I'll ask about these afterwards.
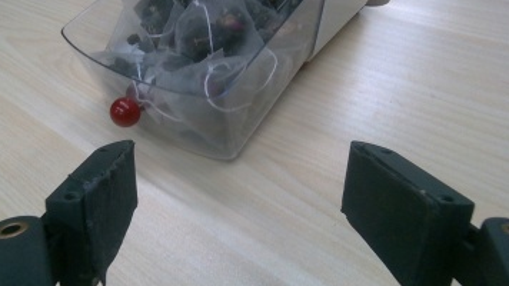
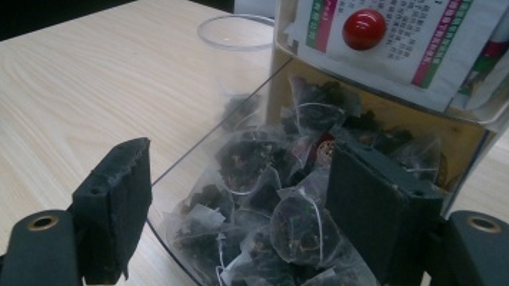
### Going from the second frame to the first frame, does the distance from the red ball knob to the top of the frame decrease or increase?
Increase

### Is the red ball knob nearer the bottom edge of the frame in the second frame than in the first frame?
No

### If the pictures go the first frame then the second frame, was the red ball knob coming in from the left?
Yes

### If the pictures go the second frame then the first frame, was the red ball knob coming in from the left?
No

